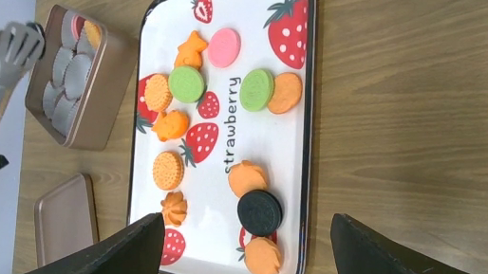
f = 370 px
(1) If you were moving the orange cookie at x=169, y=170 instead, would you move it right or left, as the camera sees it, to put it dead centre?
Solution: right
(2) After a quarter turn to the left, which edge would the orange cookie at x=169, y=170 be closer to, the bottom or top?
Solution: bottom
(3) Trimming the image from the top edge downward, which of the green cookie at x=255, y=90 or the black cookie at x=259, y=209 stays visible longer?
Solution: the black cookie
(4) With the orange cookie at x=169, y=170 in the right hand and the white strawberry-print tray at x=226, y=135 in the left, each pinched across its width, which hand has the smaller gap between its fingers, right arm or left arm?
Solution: right arm
